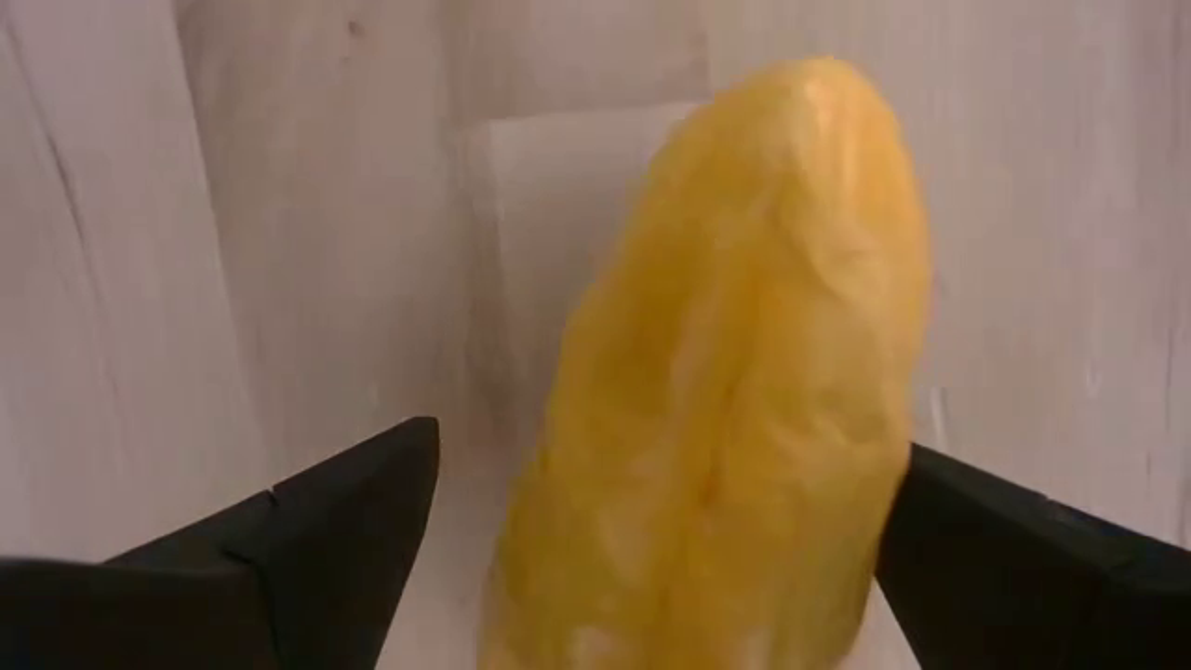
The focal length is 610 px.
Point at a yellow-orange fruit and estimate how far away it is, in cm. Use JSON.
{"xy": [745, 375], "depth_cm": 7.0}
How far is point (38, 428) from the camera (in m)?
0.12
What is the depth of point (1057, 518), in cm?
6.9
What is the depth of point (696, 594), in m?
0.07
